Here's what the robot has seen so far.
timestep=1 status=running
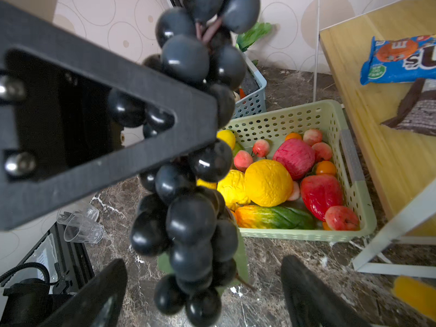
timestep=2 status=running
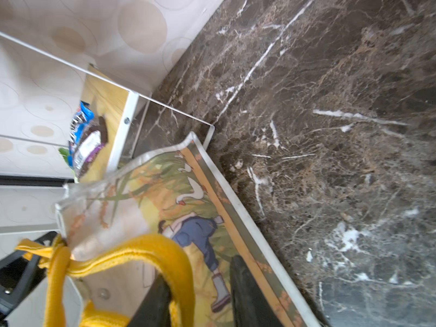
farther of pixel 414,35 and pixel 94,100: Pixel 94,100.
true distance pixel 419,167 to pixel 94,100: 46.1 cm.
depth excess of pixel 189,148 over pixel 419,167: 13.9 cm.
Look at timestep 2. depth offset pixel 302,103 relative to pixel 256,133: -3.8 cm.
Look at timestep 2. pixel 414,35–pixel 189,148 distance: 28.9 cm.
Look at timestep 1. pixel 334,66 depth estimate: 25.4 cm.
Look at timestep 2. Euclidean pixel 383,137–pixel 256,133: 14.2 cm.
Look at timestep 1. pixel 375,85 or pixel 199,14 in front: Pixel 199,14.
